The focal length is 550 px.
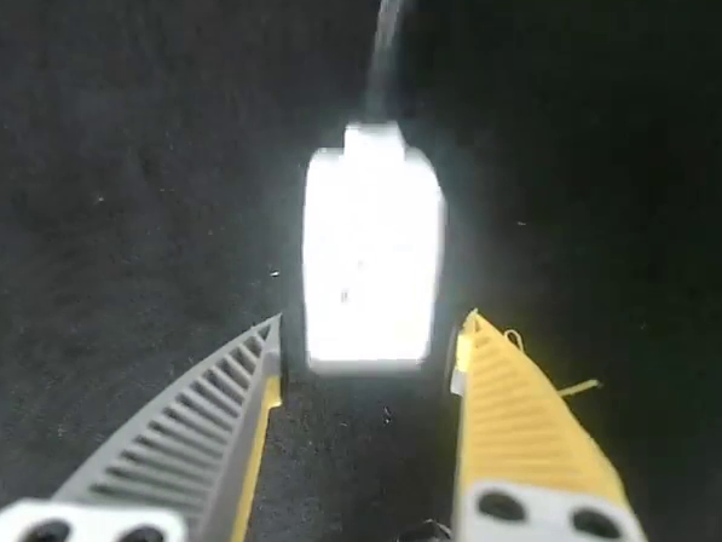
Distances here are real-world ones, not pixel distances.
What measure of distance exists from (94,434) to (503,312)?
0.13 meters

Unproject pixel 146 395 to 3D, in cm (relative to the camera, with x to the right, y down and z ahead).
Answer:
(-6.4, 3.7, 16.4)

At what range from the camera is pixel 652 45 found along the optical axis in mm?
127

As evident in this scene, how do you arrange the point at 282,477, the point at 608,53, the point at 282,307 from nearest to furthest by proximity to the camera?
1. the point at 608,53
2. the point at 282,307
3. the point at 282,477

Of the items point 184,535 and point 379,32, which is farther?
point 379,32

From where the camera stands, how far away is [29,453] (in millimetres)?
170

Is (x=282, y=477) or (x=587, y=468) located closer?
(x=587, y=468)

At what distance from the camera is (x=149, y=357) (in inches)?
6.17

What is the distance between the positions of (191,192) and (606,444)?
0.15 metres

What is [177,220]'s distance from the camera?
0.14 m

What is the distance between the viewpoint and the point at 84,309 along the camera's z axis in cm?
14.8

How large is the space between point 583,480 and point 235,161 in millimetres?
99

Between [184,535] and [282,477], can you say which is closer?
[184,535]

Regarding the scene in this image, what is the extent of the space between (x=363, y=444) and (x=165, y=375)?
66 mm

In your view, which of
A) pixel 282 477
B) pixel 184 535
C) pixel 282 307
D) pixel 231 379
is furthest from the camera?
pixel 282 477

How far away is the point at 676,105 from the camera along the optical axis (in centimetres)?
13.4

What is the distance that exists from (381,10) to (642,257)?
0.313 feet

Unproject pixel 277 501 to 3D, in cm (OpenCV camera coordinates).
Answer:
(-2.8, 7.7, 18.6)

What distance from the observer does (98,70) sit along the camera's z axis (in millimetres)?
121

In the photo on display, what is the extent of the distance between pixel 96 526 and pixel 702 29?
0.15 metres

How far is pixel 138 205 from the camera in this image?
0.446 feet

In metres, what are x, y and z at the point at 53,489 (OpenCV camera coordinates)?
(-0.100, 0.071, 0.178)

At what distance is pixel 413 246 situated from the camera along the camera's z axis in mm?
109
